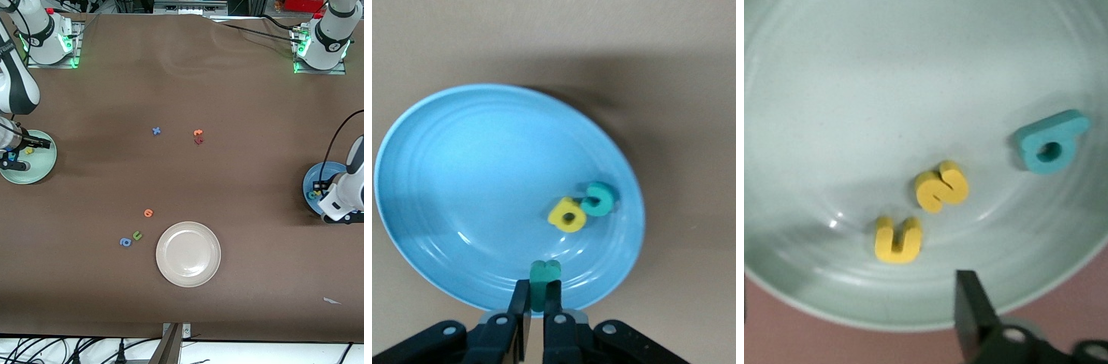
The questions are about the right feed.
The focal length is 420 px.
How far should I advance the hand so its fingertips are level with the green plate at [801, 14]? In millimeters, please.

14 mm.

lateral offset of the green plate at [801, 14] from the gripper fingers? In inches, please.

Left: 0.8 in.

